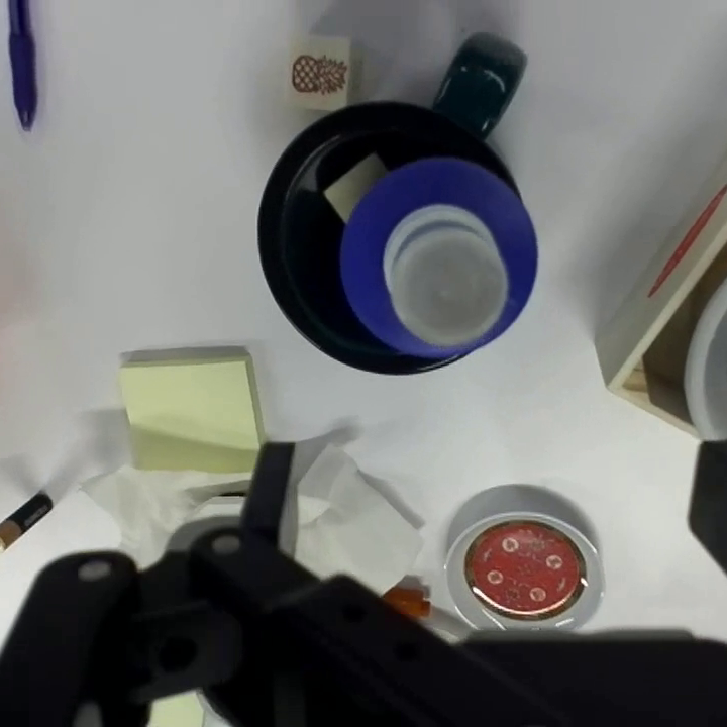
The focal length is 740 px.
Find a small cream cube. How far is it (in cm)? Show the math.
Location: (323, 64)
Opposite edges: (286, 71), (357, 76)
Span in the image = √((357 − 286)² + (76 − 71)²) = 71 px
Physical span ≈ 3.1 cm
Depth = focal length × physical span / span in the image = 740 × 3.1 / 71 = 32.3 cm
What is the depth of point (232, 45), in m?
0.355
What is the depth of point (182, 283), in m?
0.402
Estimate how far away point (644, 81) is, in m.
0.324
